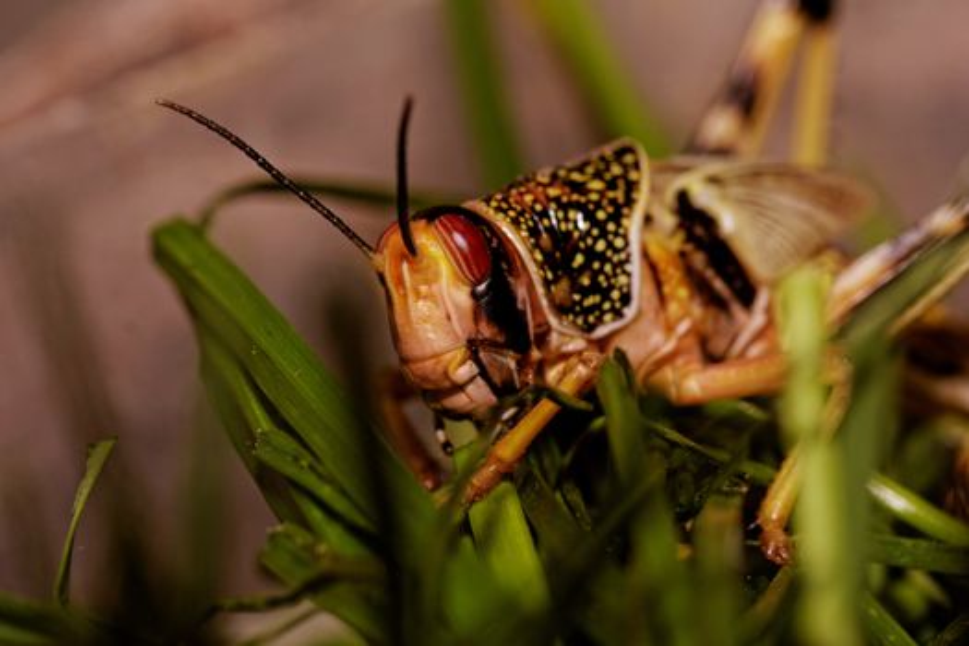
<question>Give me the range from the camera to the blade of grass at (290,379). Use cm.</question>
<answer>Approximately 8.5 centimeters</answer>
